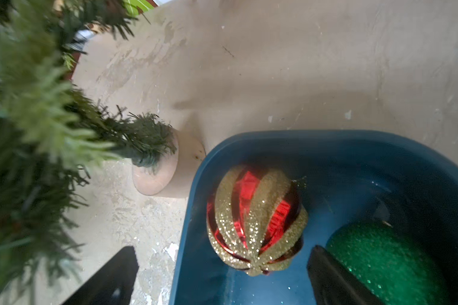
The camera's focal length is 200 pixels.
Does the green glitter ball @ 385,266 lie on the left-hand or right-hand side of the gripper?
right

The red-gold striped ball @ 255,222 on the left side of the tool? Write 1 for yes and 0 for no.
0

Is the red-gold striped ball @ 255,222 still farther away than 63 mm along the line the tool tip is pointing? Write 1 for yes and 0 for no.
0

